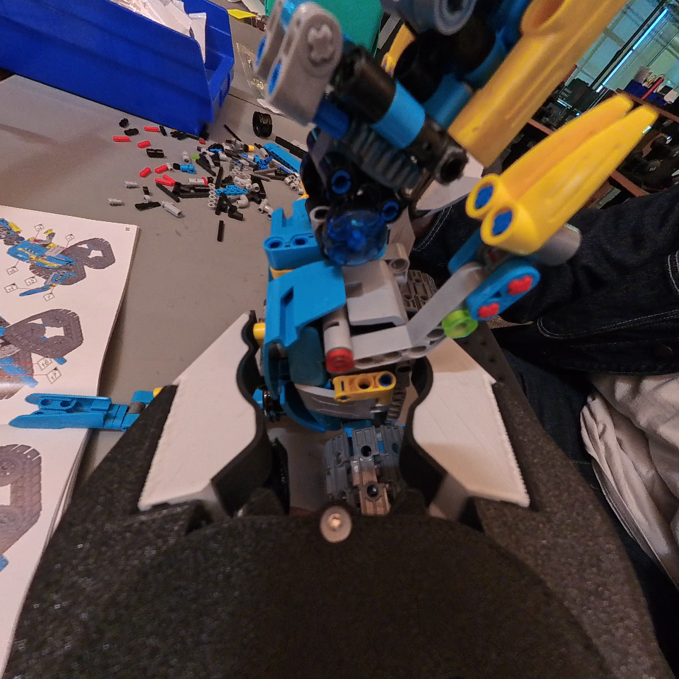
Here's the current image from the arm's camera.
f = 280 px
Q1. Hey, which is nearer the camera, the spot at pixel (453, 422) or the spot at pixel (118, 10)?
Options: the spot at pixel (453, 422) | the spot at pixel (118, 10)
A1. the spot at pixel (453, 422)

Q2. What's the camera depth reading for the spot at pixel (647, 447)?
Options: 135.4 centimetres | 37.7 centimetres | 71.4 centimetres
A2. 37.7 centimetres

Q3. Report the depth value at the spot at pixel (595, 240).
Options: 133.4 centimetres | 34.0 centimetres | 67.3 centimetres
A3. 34.0 centimetres

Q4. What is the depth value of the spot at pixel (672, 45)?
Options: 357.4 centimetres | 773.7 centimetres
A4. 357.4 centimetres

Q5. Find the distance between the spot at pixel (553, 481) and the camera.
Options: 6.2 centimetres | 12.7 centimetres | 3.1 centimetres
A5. 6.2 centimetres

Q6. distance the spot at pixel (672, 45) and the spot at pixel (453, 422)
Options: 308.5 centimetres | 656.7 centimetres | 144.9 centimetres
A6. 656.7 centimetres

